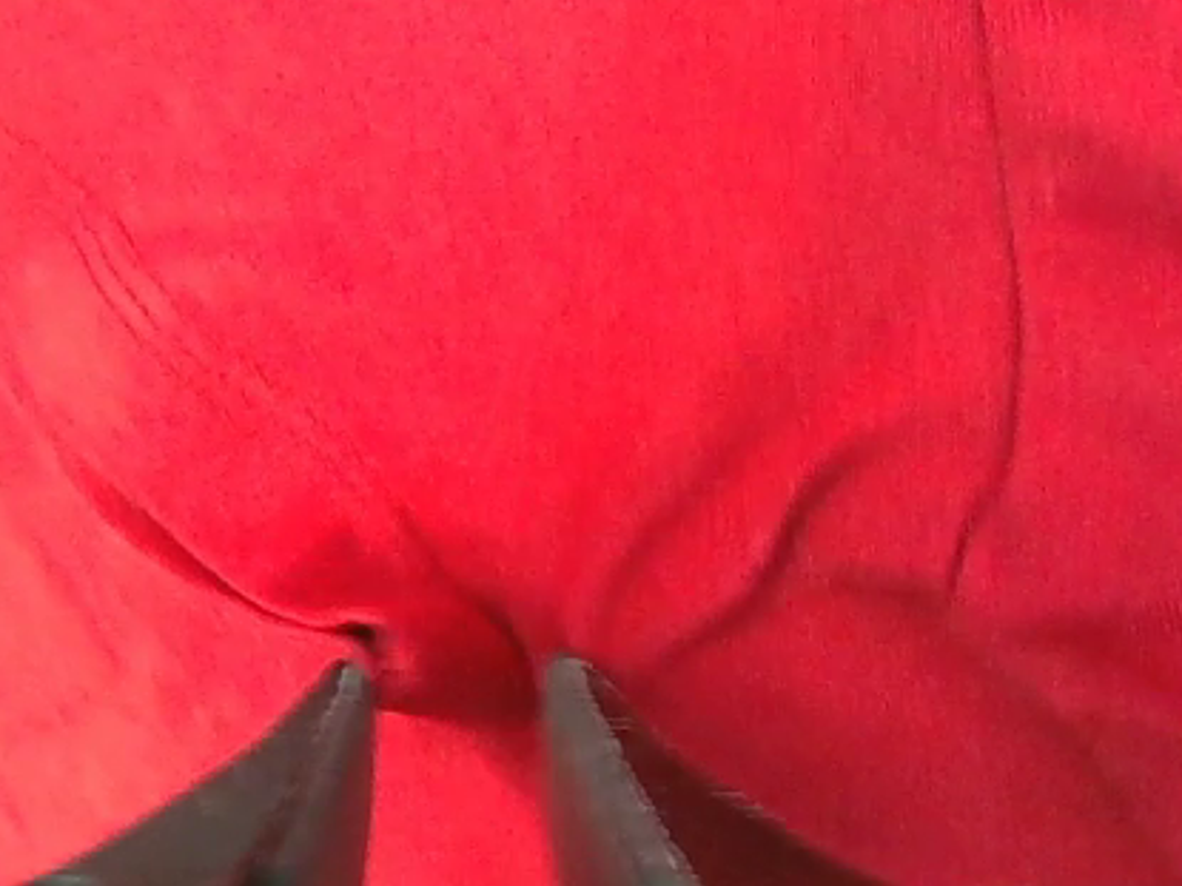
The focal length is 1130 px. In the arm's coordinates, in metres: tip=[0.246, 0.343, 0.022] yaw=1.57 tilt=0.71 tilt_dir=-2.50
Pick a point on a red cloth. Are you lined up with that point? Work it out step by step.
Red cloth: at (770, 283)
Where the gripper would land if lowered straight down: (488, 658)
Gap right in the image ≈ 0.035 m
Gap up in the image ≈ 0.053 m
Image right, in the arm's axes = (cos(yaw), sin(yaw)) = (cos(1.57), sin(1.57)) = (0.001, 1.000)
Image up, in the arm's axes = (-sin(yaw), cos(yaw)) = (-1.000, 0.001)
Move = gap right * image right + gap up * image up = 0.035 * (0.001, 1.000) + 0.053 * (-1.000, 0.001) = (-0.053, 0.035) m
New position = tip + move = (0.246, 0.343) + (-0.053, 0.035) = (0.193, 0.378) m
Distance to move = sqrt((-0.053)^2 + 0.035^2) = 0.064 m
Lined up (within 0.02 m)? 0.064 >= 0.02, so no
